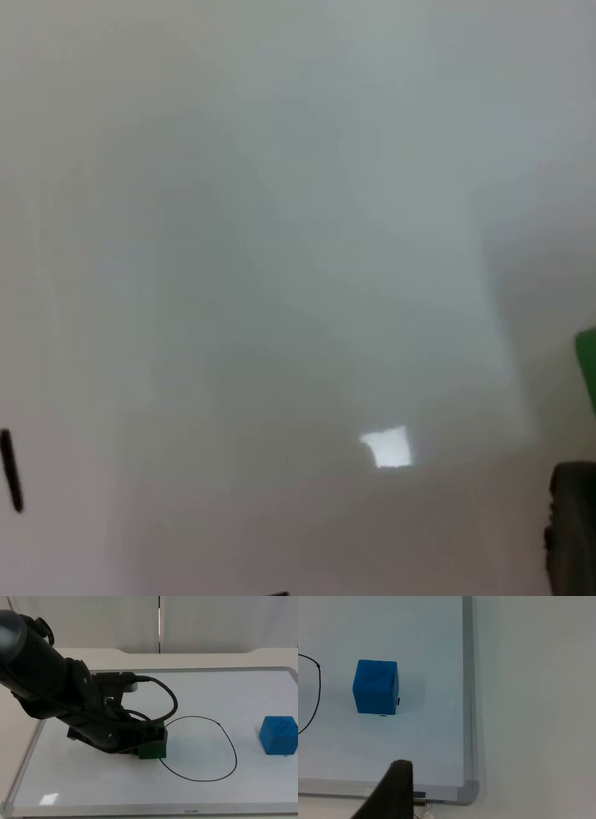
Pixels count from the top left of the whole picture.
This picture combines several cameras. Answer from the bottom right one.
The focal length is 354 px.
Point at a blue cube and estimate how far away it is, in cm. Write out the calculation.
Location: (376, 686)
Edges: (374, 714), (377, 661)
Size in the image = √((377 - 374)² + (714 - 661)²) = 53 px
True size ≈ 6.9 cm
Depth = focal length · true size / size in the image = 354 · 6.9 / 53 = 46.1 cm
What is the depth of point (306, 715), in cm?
46.1
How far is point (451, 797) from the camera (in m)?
0.390
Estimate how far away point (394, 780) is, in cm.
9.8
